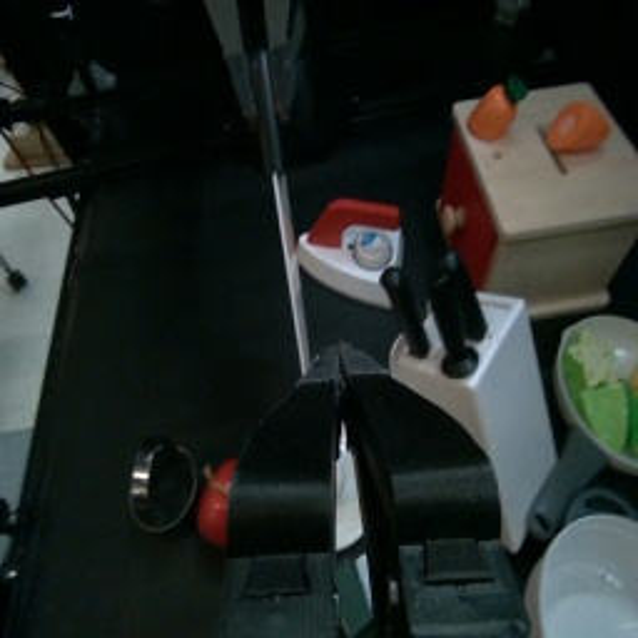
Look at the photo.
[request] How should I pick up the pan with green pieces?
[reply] Grip it by its grey handle and keep it level so the pieces don't spill.
[request] Judging by depth only, is the point at column 43, row 561 nearer to the viewer than the point at column 469, row 380?
[reply] no
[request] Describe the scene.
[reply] A black gripper reaches over a dark surface holding what look like kitchen items and toy food. On the right are a wooden box with orange pieces on top, a white block with black handles, and a pan-like container with green pieces. A red and white object sits near the middle, and a metal ring and a round red object are at the lower left.
[request] Of the point at column 596, row 549 and the point at column 200, row 230, which one is farther from the camera? Answer in a sentence.
[reply] The point at column 200, row 230 is deeper.
[request] please estimate depth for the wooden box at column 534, row 178
Answer in a sentence.
[reply] That's 37.0cm.
[request] Report the depth value at the point at column 48, row 390. Tell me briefly.
[reply] 42.7cm.
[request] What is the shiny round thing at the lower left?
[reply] A metal ring
